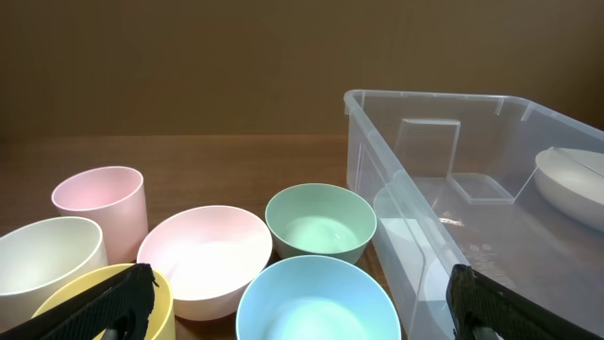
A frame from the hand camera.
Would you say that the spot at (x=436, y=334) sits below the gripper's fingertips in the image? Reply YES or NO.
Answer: YES
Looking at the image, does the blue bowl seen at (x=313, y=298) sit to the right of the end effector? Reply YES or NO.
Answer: YES
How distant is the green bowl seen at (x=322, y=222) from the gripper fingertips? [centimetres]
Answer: 29
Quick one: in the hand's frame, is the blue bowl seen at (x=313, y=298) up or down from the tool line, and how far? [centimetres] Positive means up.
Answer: -15
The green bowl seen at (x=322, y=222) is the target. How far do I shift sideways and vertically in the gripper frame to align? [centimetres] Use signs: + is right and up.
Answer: [2, -15]
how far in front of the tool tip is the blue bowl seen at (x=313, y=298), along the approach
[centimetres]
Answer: 13
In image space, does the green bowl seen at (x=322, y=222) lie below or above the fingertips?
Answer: above
